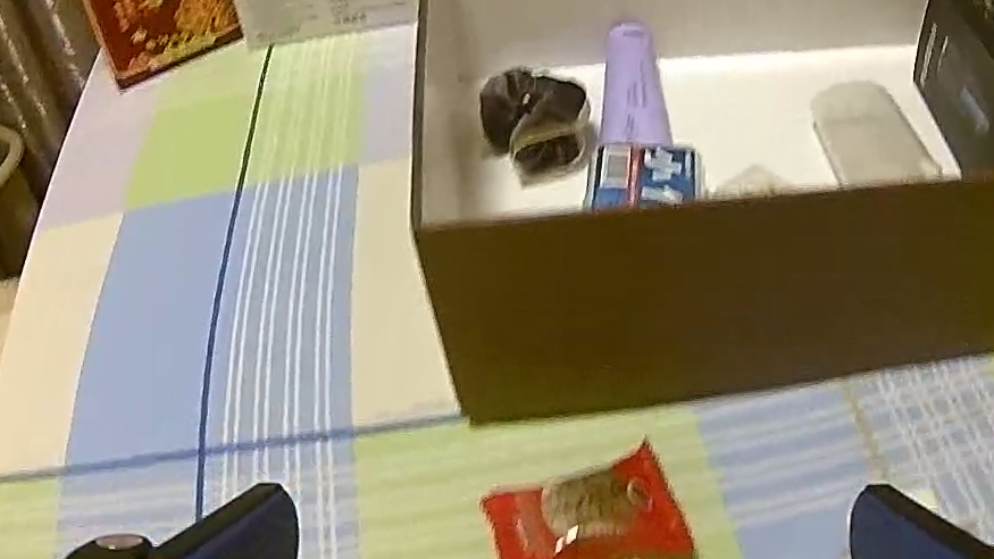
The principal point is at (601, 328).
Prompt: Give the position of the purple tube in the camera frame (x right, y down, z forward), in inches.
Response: (1.3, -4.2, 17.9)

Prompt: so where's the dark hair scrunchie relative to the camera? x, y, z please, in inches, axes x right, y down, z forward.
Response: (-0.8, -3.4, 16.7)

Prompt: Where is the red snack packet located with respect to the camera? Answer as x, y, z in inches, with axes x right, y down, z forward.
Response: (0.1, 3.4, 11.7)

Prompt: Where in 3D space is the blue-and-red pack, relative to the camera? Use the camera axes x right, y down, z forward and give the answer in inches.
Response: (1.2, -2.1, 15.7)

